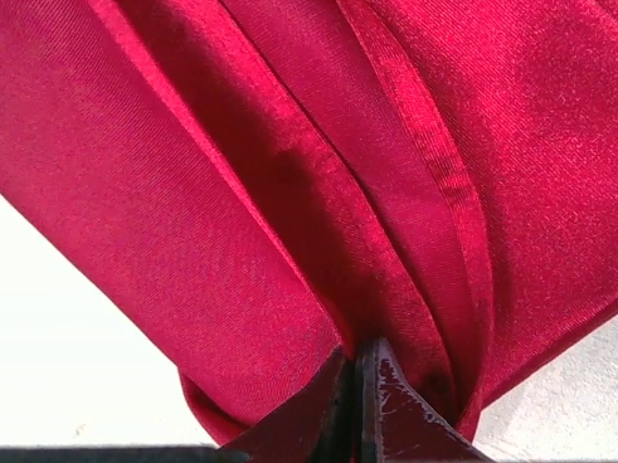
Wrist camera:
The camera sees the surface at (564, 52) at a depth of 4 inches.
By my estimate, the surface at (568, 347) is 5 inches from the camera.
Looking through the camera, the surface at (613, 437) is about 6 inches away.
The surface at (117, 194) lies at roughly 6 inches from the camera.
The distance between the lens and the surface at (580, 297) is 5 inches.
